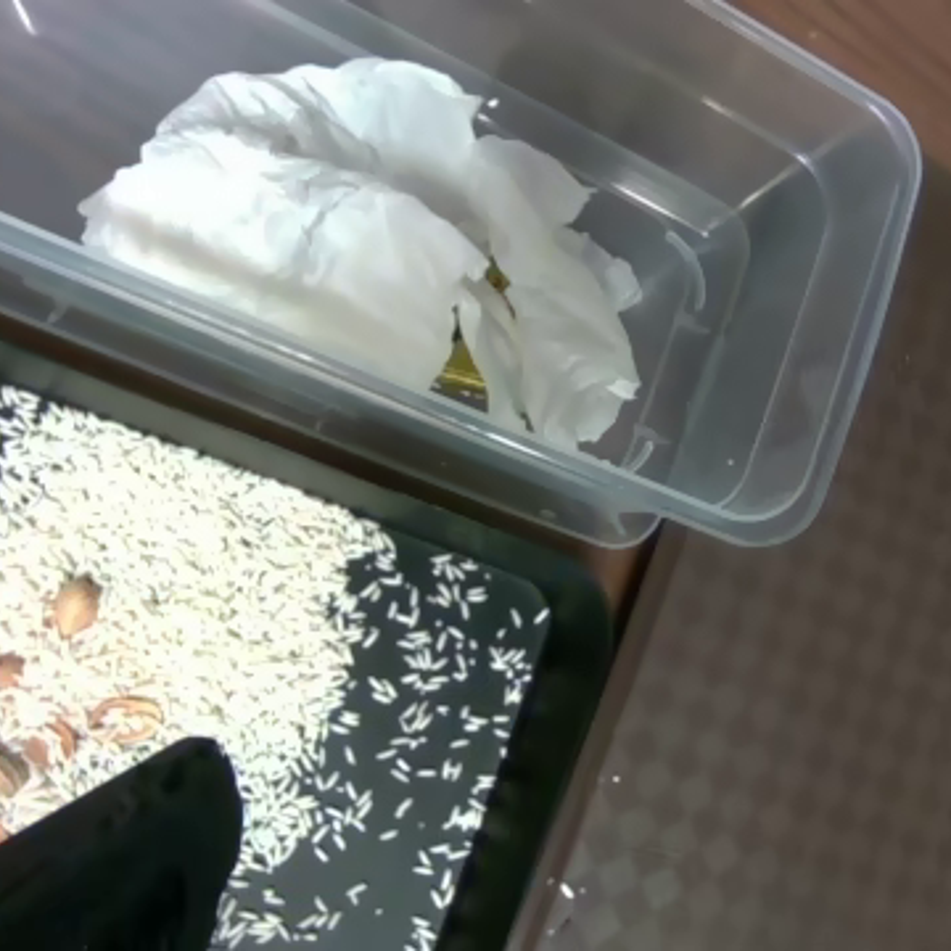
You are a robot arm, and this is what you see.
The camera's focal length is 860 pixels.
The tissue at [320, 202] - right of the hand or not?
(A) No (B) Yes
(A)
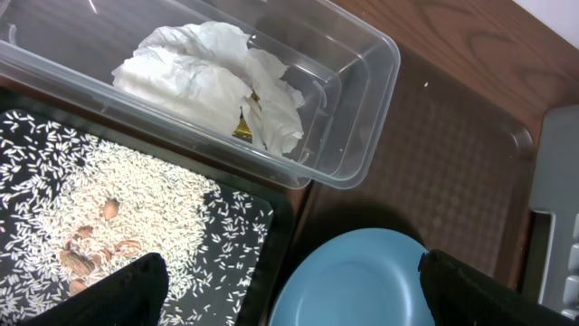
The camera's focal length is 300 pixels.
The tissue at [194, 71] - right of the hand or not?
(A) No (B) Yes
(A)
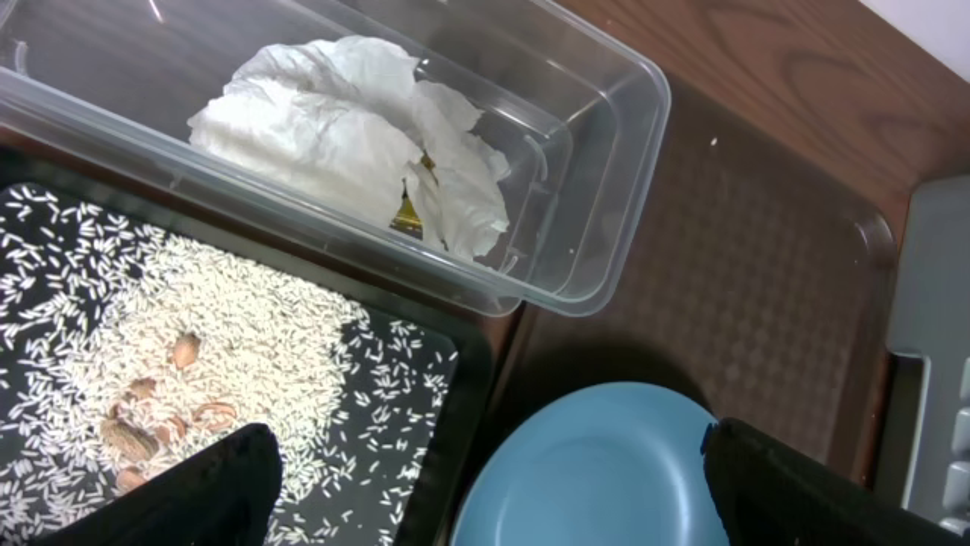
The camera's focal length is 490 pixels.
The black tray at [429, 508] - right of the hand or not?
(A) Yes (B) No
(B)
